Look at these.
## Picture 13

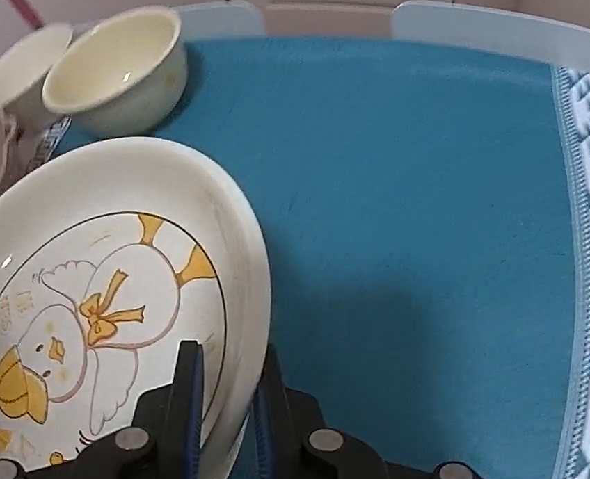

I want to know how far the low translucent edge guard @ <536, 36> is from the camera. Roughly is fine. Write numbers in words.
twenty-five centimetres

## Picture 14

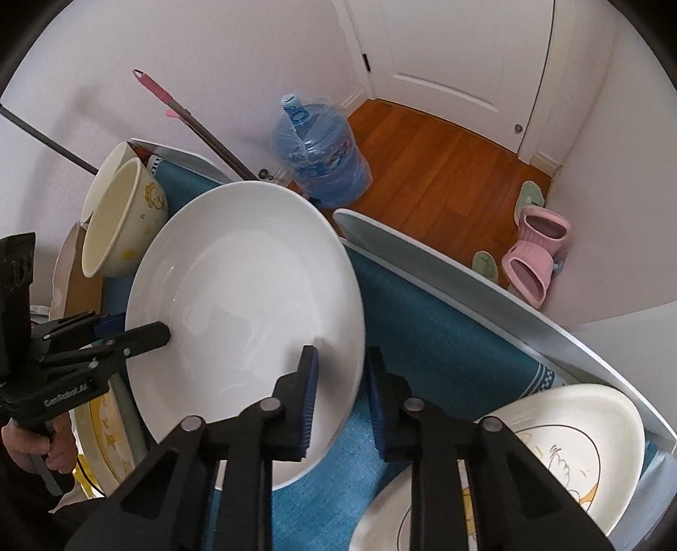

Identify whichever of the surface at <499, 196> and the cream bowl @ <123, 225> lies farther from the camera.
the surface at <499, 196>

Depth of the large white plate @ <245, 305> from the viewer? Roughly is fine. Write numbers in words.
fifteen centimetres

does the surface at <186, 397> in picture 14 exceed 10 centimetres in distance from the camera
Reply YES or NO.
YES

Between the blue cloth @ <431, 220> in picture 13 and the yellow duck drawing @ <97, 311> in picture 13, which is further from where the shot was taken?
the blue cloth

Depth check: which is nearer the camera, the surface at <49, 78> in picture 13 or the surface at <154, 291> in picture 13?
the surface at <154, 291> in picture 13

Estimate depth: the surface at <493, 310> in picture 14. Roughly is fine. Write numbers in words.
ten centimetres

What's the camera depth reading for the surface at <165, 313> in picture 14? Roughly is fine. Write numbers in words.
sixteen centimetres

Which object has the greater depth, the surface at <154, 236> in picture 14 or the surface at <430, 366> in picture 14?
the surface at <154, 236> in picture 14

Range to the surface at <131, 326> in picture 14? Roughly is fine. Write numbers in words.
fourteen centimetres

